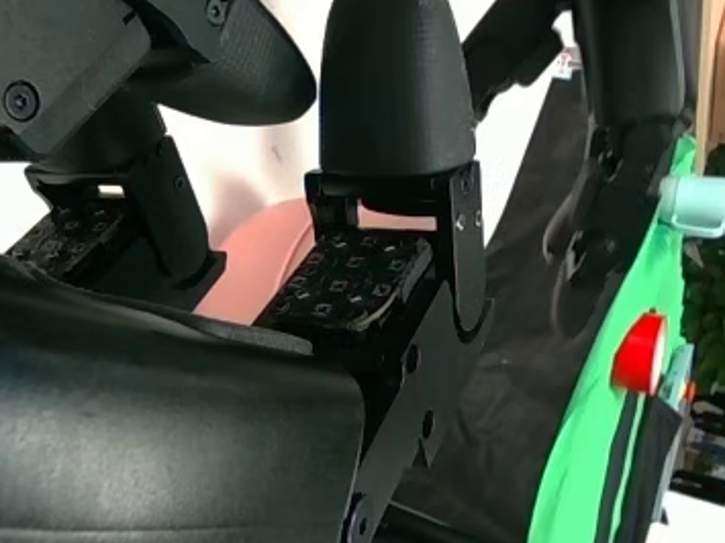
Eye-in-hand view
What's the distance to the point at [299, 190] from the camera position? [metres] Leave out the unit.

0.441

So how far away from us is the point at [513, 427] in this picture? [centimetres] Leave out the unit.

88.8

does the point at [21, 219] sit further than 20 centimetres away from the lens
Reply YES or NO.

YES

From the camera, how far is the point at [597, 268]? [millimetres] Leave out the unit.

322

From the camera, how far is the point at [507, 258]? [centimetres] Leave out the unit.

99.5

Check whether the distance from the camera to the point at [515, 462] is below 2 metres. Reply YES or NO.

YES

